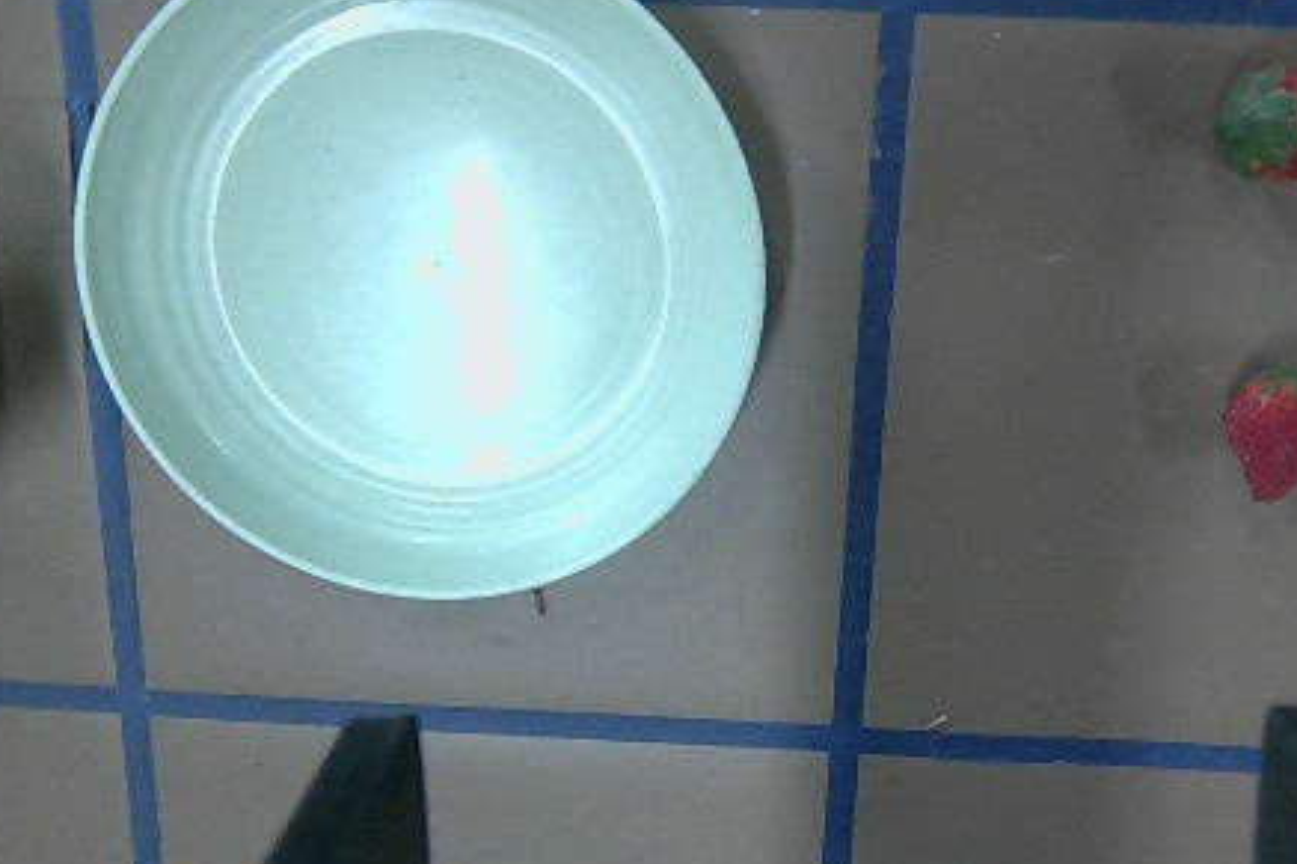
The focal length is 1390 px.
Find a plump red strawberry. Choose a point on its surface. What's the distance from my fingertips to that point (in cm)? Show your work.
Where the fingertips would meet: at (838, 742), depth ≈ 15.9 cm
Plump red strawberry: at (1280, 120), depth ≈ 37.0 cm
Forward = object depth − fingertip depth = 37.0 − 15.9 = 21.1 cm
Right of the fingertips ≈ 13.3 cm
Down from the fingertips ≈ -11.5 cm
Total distance = √(forward² + right² + down²) = √(21.1² + 13.3² + (-11.5)²) = 27.5 cm
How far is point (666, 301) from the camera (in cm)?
41.1
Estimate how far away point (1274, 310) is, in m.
0.414
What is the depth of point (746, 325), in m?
0.399
